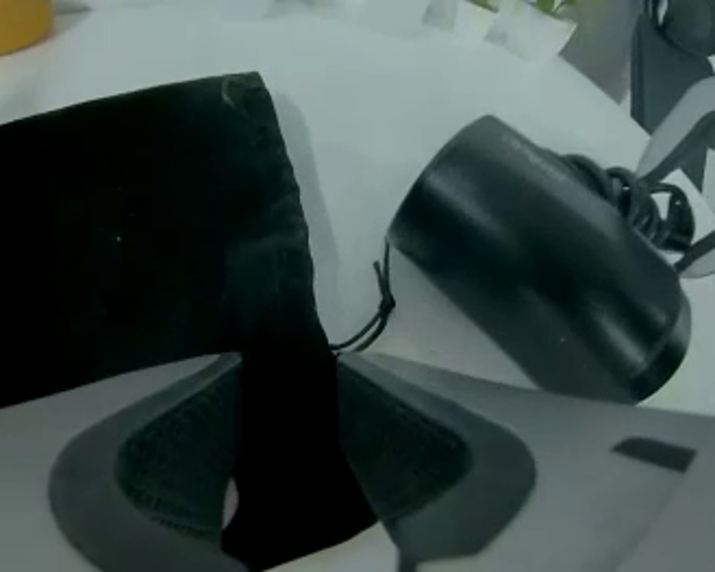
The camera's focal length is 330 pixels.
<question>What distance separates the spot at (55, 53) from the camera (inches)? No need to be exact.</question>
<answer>It's about 7in away.</answer>
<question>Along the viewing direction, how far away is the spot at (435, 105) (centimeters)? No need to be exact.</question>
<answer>25cm or so.</answer>
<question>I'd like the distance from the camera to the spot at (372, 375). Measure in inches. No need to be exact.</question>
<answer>4in from the camera.</answer>
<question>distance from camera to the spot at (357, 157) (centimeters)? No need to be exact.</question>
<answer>20cm.</answer>
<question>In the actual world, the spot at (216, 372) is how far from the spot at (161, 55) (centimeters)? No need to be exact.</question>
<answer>28cm or so.</answer>
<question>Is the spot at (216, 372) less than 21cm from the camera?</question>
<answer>Yes.</answer>
